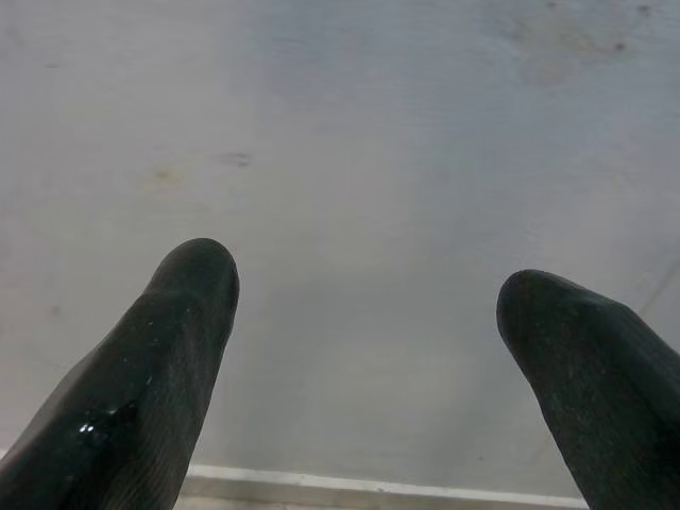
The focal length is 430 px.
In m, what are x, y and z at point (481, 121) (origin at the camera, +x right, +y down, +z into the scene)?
(0.114, -0.114, 0.362)

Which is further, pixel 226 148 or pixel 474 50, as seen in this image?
pixel 226 148

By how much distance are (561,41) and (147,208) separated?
15.50 inches

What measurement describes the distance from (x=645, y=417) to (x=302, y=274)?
424 mm

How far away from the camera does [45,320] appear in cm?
54.1

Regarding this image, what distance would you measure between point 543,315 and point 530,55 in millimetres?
312

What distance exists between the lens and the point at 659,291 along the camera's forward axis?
0.468m

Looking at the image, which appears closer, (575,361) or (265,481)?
(575,361)

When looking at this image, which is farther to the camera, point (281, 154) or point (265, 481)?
point (265, 481)

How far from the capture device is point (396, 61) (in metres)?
0.335

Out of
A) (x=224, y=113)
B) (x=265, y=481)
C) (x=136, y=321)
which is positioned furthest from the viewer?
(x=265, y=481)

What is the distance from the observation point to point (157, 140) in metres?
0.386

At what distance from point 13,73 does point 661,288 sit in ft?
2.138

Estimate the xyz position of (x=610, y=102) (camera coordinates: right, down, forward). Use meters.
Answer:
(0.215, -0.126, 0.349)

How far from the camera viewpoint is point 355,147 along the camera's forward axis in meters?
0.380

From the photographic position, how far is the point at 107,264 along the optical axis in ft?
1.572

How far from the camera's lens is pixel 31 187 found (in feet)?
1.381

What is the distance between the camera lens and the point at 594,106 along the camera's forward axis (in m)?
0.351

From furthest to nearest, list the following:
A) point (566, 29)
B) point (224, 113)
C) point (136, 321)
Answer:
point (224, 113)
point (566, 29)
point (136, 321)

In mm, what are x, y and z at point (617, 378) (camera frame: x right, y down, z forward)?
(41, 18, 66)

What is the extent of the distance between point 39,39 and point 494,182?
1.295ft

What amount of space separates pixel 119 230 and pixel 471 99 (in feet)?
1.201

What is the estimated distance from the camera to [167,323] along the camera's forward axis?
6.8 centimetres
